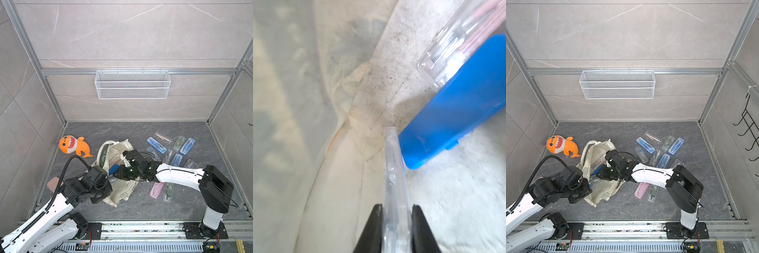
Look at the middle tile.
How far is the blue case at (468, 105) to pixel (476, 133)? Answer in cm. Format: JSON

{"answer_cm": 3.0}

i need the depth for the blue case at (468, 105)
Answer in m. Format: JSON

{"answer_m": 0.115}

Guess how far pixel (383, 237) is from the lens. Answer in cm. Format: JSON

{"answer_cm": 7.4}

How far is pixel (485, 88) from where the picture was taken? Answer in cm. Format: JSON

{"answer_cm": 10.3}

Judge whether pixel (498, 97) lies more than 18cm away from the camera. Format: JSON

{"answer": false}

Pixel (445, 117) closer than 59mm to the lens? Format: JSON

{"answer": false}

